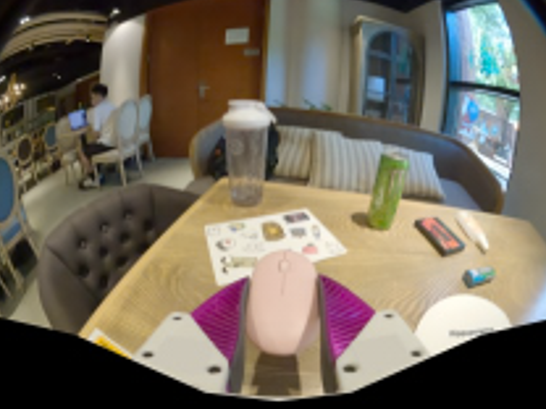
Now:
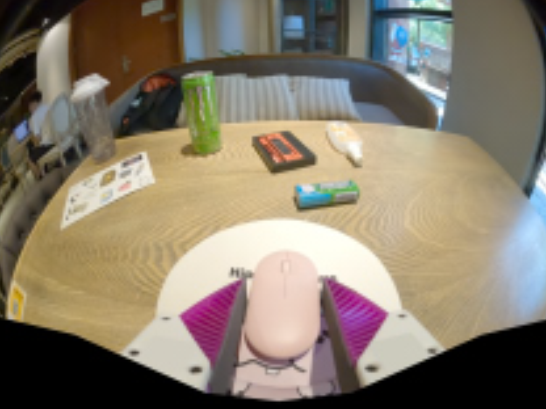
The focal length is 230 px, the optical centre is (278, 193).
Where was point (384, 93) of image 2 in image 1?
[460, 170]
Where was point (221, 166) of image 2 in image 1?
[403, 245]
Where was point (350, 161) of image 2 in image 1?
[478, 248]
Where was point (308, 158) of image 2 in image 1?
[461, 246]
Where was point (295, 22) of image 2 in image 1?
[377, 83]
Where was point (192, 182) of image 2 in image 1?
[386, 258]
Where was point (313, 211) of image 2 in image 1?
[475, 288]
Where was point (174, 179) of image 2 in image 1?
[366, 252]
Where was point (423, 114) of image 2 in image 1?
[493, 195]
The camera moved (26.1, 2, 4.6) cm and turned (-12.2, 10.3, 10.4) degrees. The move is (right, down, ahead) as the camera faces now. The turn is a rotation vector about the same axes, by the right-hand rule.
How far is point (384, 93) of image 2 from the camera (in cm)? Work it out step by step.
Same point in image 1: (460, 170)
Lens distortion: too large to triangulate
Depth ≈ 124.2 cm
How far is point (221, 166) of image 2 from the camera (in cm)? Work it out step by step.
Same point in image 1: (403, 245)
Lens distortion: too large to triangulate
Depth ≈ 37.6 cm
